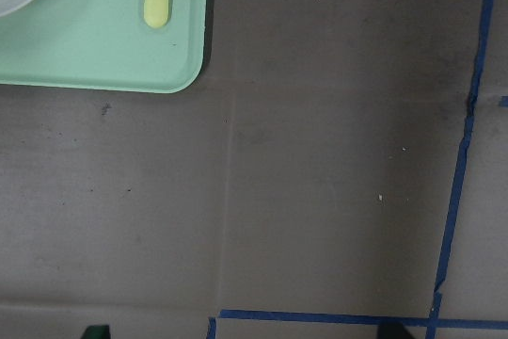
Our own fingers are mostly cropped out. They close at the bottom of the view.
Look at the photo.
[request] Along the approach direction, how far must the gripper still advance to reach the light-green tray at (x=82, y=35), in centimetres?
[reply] 25.3cm
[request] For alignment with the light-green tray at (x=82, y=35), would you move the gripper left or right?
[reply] left
